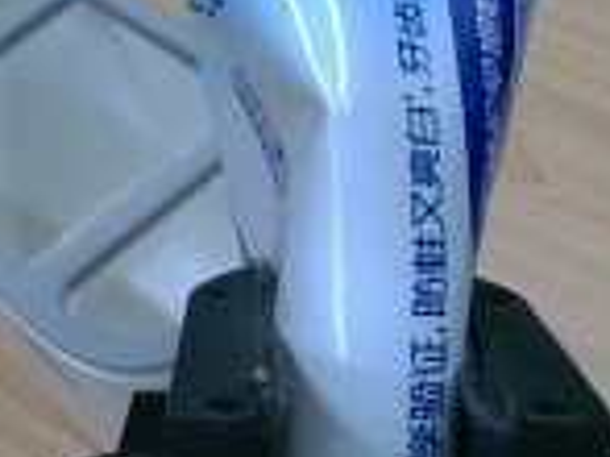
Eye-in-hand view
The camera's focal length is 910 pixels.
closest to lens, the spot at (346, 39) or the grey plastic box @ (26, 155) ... spot at (346, 39)
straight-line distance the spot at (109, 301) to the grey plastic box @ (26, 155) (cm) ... 5
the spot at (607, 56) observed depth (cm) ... 36
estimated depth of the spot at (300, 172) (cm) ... 9
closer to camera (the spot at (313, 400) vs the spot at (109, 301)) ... spot at (313, 400)
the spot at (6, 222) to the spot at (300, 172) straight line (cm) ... 13
